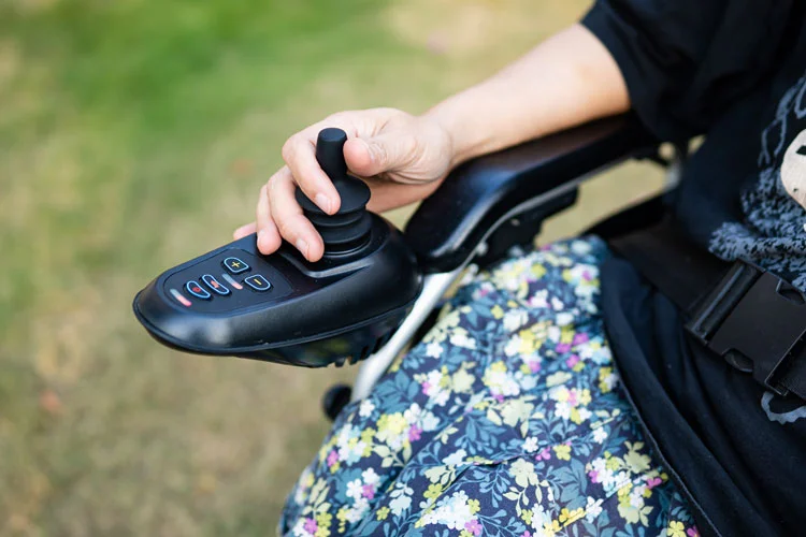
The armrest at pixel (517, 187) has a depth from the camera of 70.7 cm.
The estimated depth of the wheelchair controller at pixel (292, 286) from the camera is 62.1 cm.
Looking through the camera, the joystick shaft at pixel (350, 194) is about 63.0 cm away.
The surface at (657, 425) has a depth from the camera of 63.3 cm.
